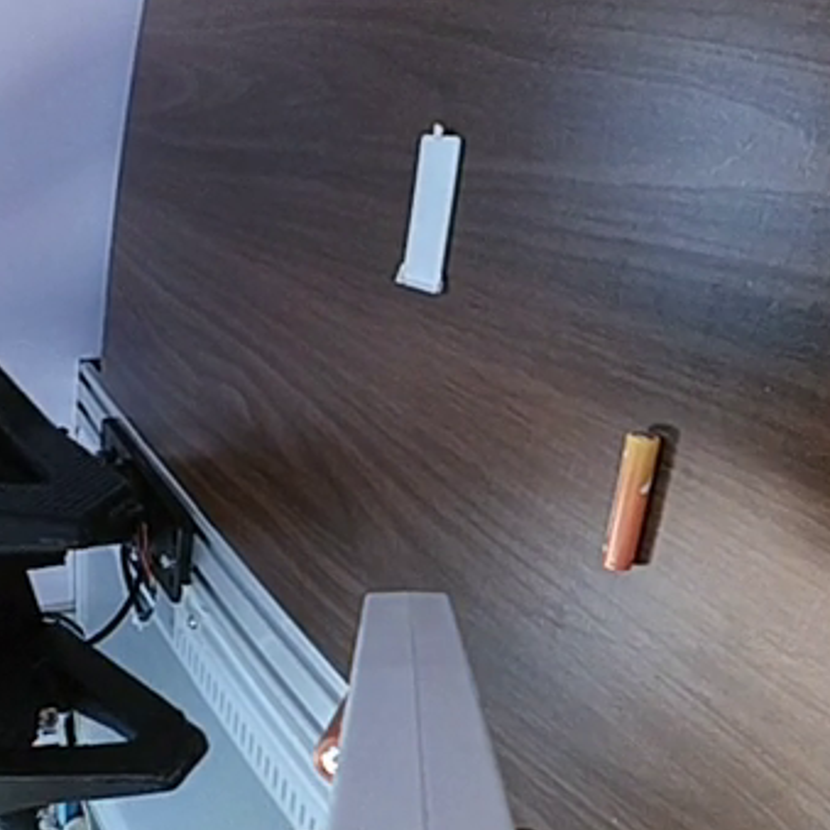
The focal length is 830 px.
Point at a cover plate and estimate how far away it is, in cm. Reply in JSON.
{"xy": [434, 214], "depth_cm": 32.1}
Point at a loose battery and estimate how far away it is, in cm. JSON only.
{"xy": [632, 500], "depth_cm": 24.2}
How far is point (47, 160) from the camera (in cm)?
64.8
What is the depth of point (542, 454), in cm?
28.3
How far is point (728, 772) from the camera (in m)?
0.222
